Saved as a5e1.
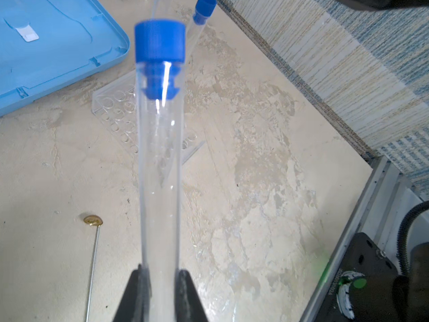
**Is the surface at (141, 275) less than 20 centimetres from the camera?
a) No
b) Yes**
b

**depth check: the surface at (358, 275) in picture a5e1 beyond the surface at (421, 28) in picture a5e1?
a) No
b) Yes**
a

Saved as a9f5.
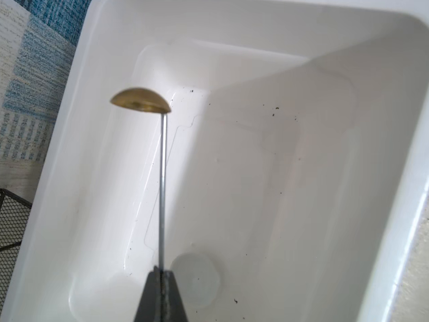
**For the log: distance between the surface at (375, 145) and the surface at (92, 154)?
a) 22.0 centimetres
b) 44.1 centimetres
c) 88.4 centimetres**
a

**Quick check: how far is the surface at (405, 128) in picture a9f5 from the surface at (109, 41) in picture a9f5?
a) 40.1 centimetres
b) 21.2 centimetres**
b

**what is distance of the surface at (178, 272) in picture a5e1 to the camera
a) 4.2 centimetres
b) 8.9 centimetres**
b

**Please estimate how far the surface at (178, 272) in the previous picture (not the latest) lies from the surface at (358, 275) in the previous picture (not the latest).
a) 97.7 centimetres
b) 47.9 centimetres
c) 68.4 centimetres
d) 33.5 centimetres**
d

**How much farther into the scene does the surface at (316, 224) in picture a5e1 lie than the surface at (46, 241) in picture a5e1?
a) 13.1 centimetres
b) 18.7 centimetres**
b

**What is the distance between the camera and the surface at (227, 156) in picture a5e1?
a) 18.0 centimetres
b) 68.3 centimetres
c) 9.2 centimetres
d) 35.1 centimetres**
d

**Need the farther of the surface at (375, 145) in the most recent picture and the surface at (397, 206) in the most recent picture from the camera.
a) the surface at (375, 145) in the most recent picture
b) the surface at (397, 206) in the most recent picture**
a

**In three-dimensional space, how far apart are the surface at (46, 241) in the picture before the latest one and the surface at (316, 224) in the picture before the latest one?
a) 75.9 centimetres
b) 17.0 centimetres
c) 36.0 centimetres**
c

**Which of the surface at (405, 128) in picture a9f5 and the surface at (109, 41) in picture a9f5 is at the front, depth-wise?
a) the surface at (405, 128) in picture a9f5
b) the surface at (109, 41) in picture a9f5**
a

